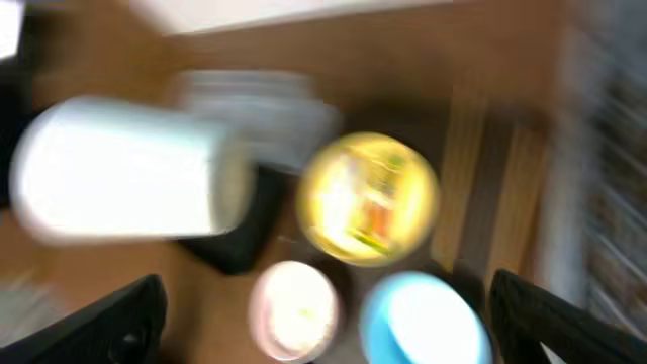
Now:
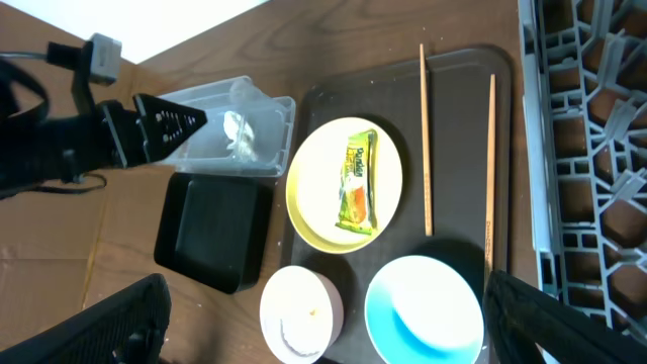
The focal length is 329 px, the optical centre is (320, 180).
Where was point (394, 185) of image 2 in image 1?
[415, 208]
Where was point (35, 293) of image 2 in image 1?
[12, 233]
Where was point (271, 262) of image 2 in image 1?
[272, 253]
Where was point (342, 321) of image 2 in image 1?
[335, 326]
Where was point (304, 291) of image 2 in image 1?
[302, 290]
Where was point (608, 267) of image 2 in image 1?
hidden
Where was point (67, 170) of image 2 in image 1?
moved
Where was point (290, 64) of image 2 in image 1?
[334, 73]
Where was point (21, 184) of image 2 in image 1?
moved
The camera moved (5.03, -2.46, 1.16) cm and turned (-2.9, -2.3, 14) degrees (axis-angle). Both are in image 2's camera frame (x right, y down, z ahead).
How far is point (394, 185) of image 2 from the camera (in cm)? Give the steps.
In image 1: (415, 208)
Lens distortion: small
Without the rotation = (415, 208) rotated by (2.9, 2.3, -14) degrees = (431, 166)
Disparity in x = 431 − 394 = 37 px
Pixels from centre = 431 − 320 = 111 px
Depth = (focal length × move right − pixels from centre × move ahead) ÷ disparity = (329 × 5.03 − 111 × 1.16) ÷ 37 = (1654.87 − 128.76) ÷ 37 = 1526.11 ÷ 37 = 41.2 cm
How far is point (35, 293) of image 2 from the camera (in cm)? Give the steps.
In image 1: (12, 233)
Lens distortion: small
Without the rotation = (12, 233) rotated by (2.9, 2.3, -14) degrees = (58, 282)
Disparity in x = 58 − 35 = 23 px
Pixels from centre = 58 − 320 = -262 px
Depth = (focal length × move right − pixels from centre × move ahead) ÷ disparity = (329 × 5.03 − (-262) × 1.16) ÷ 23 = (1654.87 − (-303.92)) ÷ 23 = 1958.79 ÷ 23 = 85.2 cm
